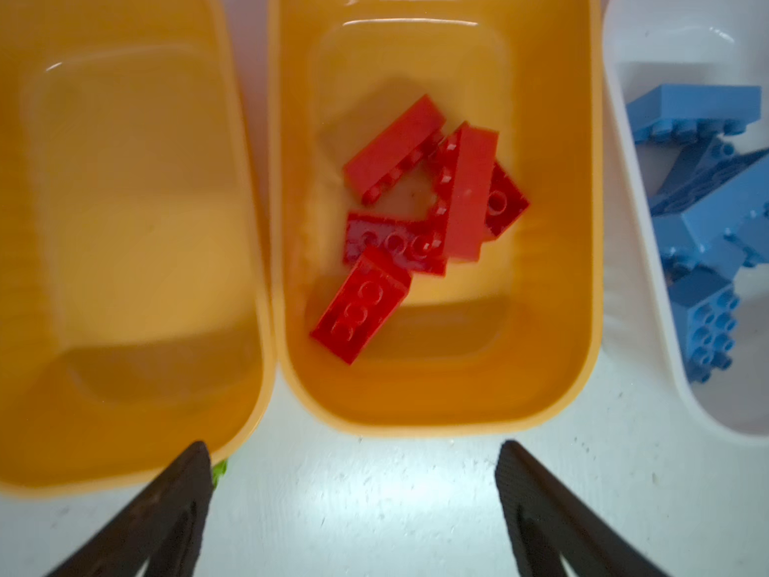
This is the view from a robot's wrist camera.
Ranked by vertical place in the image, with rank 1 nearest the top edge, which of the blue brick @ (726, 195) or the red lego @ (376, 286) has the lower-numbered rank?
Answer: the blue brick
If you subtract the horizontal image position of the blue brick @ (726, 195) from that of the red lego @ (376, 286), measured from the left edge, is the result positive?
Answer: no
From the wrist camera's view, which side of the blue brick @ (726, 195) faces away from the gripper: left or right?
Answer: right
In standard image coordinates, where y grows downward, which of the red lego @ (376, 286) or the blue brick @ (726, 195) has the smaller y value?
Answer: the blue brick
